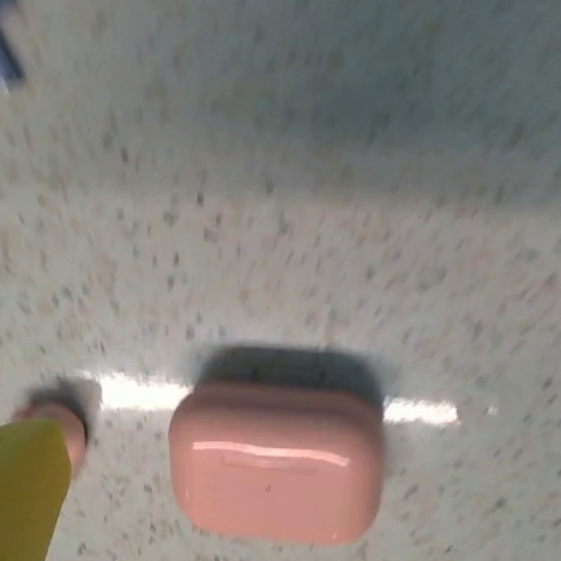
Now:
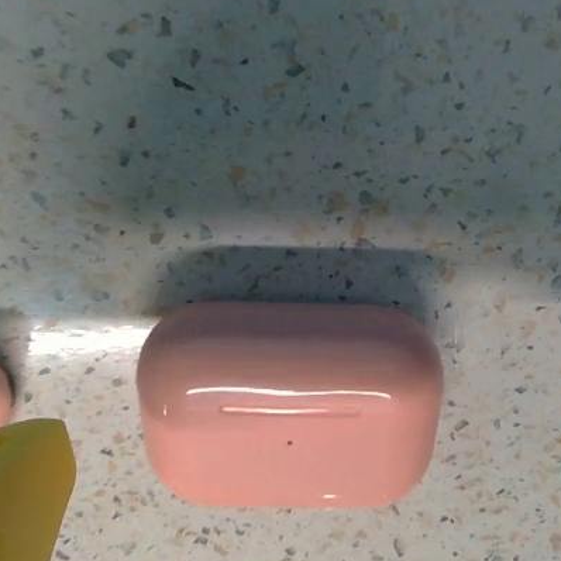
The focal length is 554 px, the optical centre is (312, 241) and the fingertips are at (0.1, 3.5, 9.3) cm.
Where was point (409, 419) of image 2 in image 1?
[355, 477]
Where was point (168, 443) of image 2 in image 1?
[187, 483]
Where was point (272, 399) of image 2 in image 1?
[257, 455]
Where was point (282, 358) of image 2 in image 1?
[266, 426]
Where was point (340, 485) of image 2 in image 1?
[307, 525]
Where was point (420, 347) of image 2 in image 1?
[366, 424]
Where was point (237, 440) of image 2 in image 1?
[233, 484]
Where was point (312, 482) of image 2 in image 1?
[286, 520]
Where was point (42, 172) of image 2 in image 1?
[117, 287]
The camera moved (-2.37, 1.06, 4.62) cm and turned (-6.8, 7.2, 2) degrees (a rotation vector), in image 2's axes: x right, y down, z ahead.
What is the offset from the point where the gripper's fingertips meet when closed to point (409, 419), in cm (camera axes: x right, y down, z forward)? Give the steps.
In image 1: (355, 477)
Lens distortion: small
Corrected for the turn = (355, 477) rotated by (6.8, -7.2, -2) degrees = (292, 402)
Disparity in x = 292 - 409 = -117 px
Pixels from centre = 292 - 312 = -20 px
Depth = (focal length * move right - pixels from centre * move ahead) / disparity = (554 * (-2.37) - (-20) * 4.62) / (-117) = (-1312.98 - (-92.4)) / (-117) = -1220.58 / (-117) = 10.4 cm
Right of the camera = (x - centre x) * depth / focal length = (409 - 312) * 10.4 / 554 = 1.8 cm
Down from the camera = (y - centre y) * depth / focal length = (419 - 241) * 10.4 / 554 = 3.3 cm
Offset = (right, down, depth) - fingertips = (1.8, 3.3, 10.4) - (0.1, 3.5, 9.3) = (1.7, -0.2, 1.1) cm
Would the fingertips close on that exact spot? maybe
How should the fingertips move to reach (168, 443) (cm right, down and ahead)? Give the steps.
In image 1: (187, 483)
Lens distortion: small
Corrected for the turn = (187, 483) rotated by (6.8, -7.2, -2) degrees = (126, 420)
Disparity in x = 126 - 168 = -42 px
Pixels from centre = 126 - 312 = -186 px
Depth = (focal length * move right - pixels from centre * move ahead) / disparity = (554 * (-2.37) - (-186) * 4.62) / (-42) = (-1312.98 - (-859.32)) / (-42) = -453.66 / (-42) = 10.8 cm
Right of the camera = (x - centre x) * depth / focal length = (168 - 312) * 10.8 / 554 = -2.8 cm
Down from the camera = (y - centre y) * depth / focal length = (443 - 241) * 10.8 / 554 = 3.9 cm
Offset = (right, down, depth) - fingertips = (-2.8, 3.9, 10.8) - (0.1, 3.5, 9.3) = (-2.9, 0.4, 1.5) cm
Would the fingertips close on that exact spot? maybe
